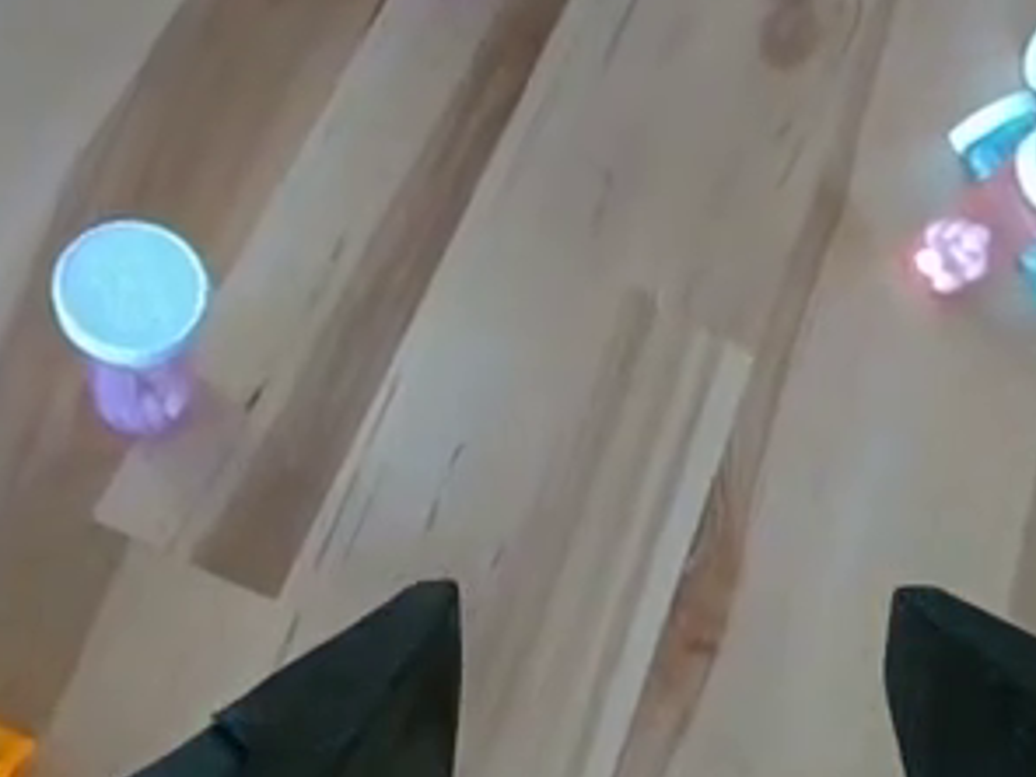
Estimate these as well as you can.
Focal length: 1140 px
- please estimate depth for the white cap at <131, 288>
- I'd estimate 20.2 centimetres.
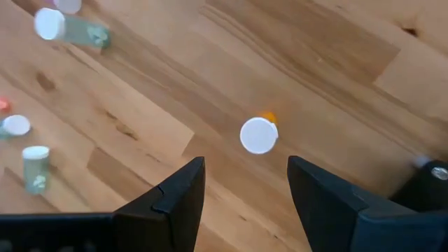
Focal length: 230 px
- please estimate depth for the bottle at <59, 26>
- I'd estimate 19.7 centimetres.
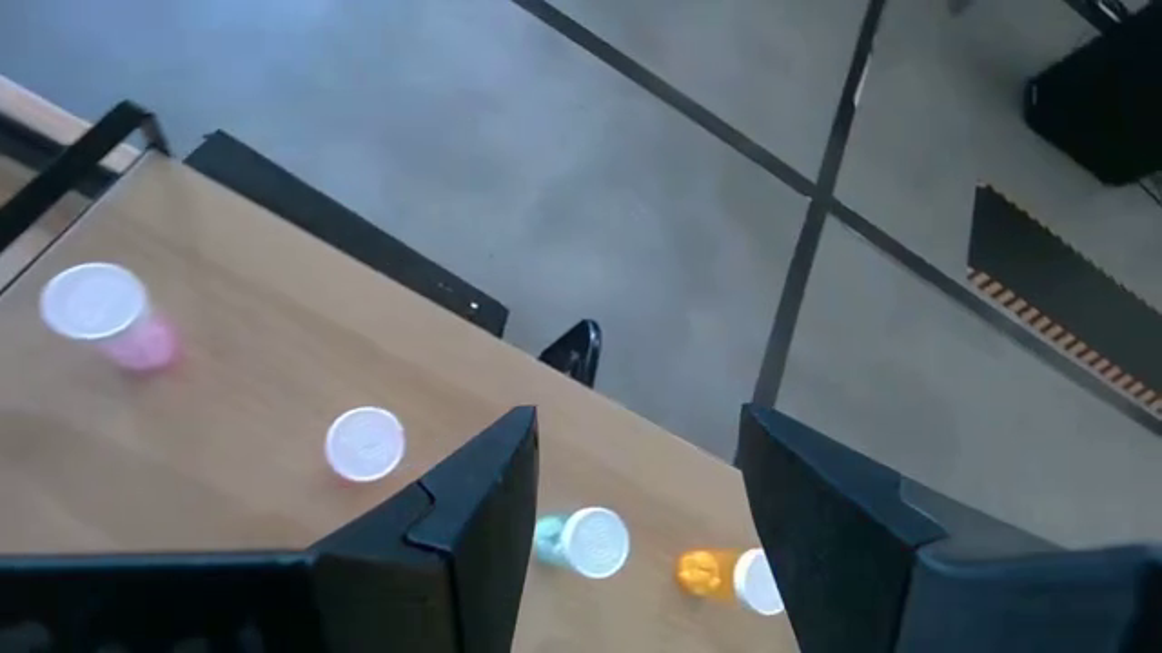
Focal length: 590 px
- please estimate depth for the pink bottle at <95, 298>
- I'd estimate 19.1 centimetres.
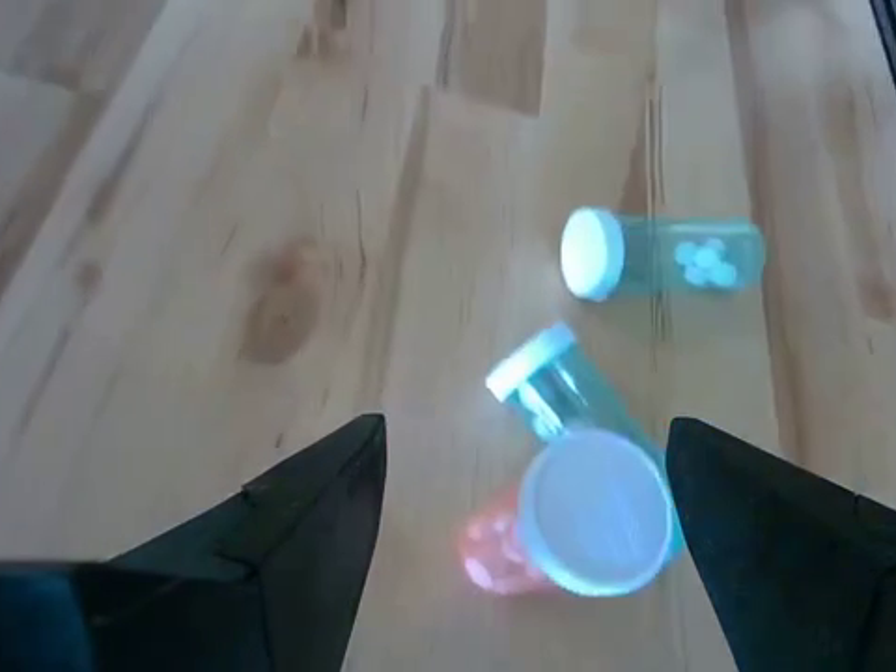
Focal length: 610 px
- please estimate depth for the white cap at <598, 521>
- I'd estimate 9.9 centimetres.
